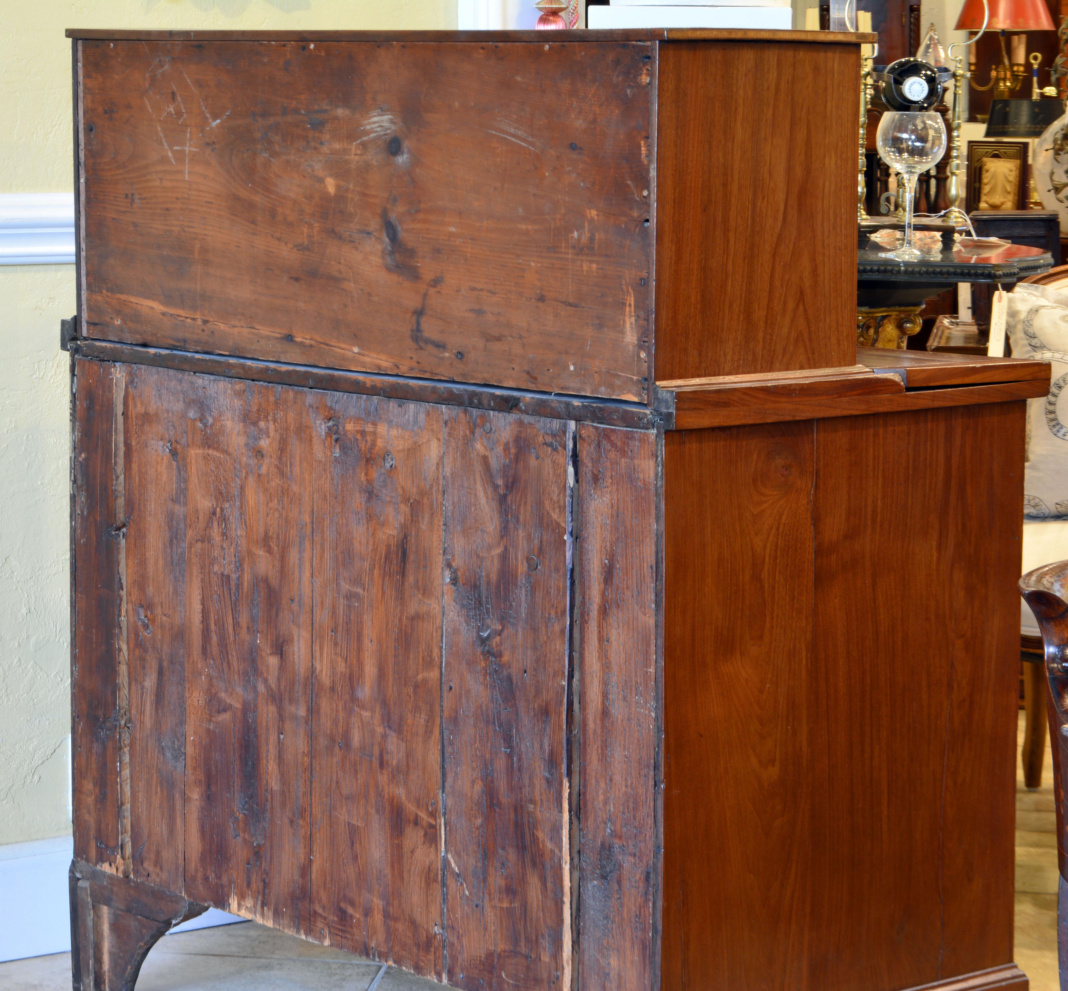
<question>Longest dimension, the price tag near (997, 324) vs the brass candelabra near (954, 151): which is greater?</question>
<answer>brass candelabra</answer>
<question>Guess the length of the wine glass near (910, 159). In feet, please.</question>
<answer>0.8</answer>
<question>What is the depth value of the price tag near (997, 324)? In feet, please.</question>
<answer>13.3</answer>
